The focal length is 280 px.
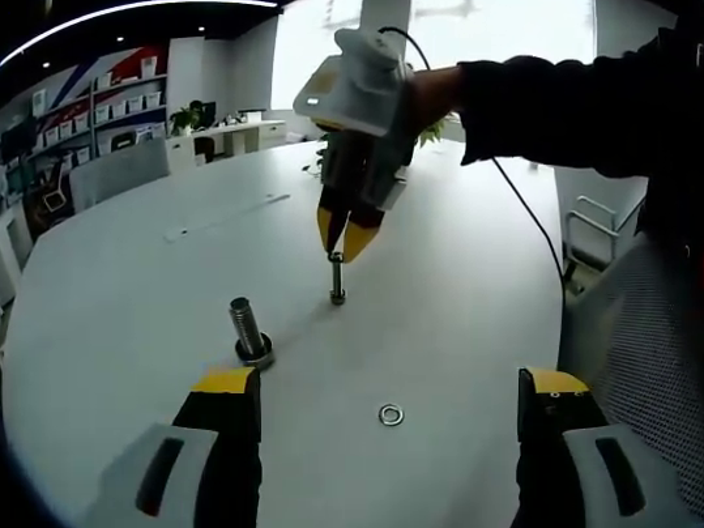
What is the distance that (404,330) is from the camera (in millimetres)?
276

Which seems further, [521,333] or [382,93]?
[521,333]

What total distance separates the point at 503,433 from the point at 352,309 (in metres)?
0.199

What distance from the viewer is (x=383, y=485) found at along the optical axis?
14.4cm

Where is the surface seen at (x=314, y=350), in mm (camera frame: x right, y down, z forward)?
(-37, 82, 250)

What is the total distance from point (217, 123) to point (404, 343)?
153.84 inches

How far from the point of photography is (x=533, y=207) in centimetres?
63.9

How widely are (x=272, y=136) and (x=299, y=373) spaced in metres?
3.494

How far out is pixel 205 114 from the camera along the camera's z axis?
289.1cm

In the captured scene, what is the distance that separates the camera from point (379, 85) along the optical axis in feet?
0.466

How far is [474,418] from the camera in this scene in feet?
0.606

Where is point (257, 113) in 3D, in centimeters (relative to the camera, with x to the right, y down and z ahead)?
(-136.4, -206.2, 328.2)

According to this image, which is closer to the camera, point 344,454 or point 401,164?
point 344,454

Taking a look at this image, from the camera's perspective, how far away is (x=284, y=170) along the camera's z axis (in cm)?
81.9

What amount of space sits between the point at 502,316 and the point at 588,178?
2209 mm

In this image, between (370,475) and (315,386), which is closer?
(370,475)

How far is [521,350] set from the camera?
24.1 centimetres

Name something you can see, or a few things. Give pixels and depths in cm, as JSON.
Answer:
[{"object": "small upright bolt", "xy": [336, 284], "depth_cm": 29.6}, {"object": "large upright bolt", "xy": [250, 330], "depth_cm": 21.0}, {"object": "loose small washer", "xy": [391, 416], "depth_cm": 19.4}]
